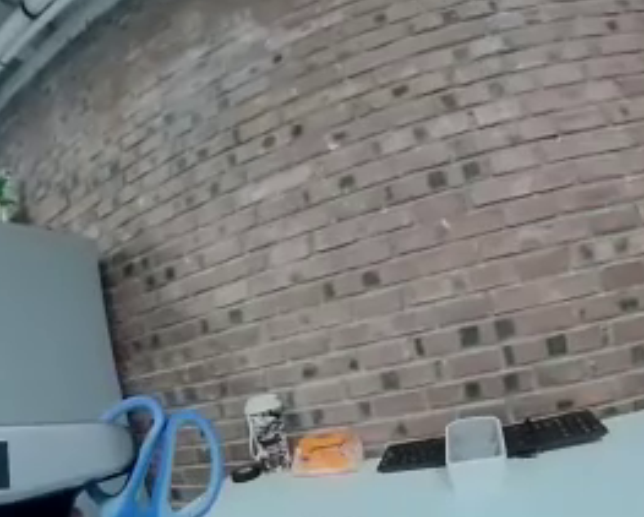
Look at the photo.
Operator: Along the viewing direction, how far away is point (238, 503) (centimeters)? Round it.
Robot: It's 63 cm away.
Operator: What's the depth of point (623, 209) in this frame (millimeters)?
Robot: 665 mm, roughly.
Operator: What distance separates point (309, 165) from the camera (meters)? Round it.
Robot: I'd estimate 0.91 m.
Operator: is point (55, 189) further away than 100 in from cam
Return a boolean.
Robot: false
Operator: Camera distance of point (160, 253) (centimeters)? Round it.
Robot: Looks like 103 cm.
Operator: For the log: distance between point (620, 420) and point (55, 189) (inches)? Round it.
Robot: It comes to 72 in.
